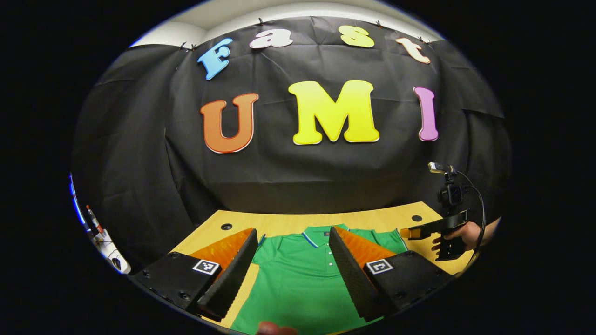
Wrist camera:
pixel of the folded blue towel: Not in the image
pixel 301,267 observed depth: 319 millimetres
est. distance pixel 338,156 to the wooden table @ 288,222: 365 millimetres
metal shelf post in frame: Nope
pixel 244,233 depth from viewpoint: 124 millimetres
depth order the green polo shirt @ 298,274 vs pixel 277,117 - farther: Pixel 277,117
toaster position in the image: Not visible
